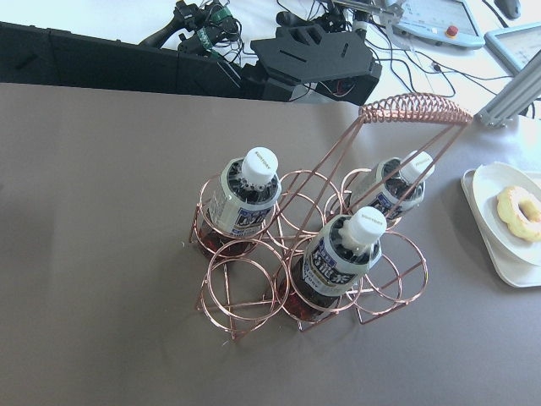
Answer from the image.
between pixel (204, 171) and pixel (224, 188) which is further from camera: Pixel (204, 171).
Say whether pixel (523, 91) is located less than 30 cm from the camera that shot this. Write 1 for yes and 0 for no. 0
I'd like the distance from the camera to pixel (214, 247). 47.3 cm.
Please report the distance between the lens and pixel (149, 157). 57.1 cm.
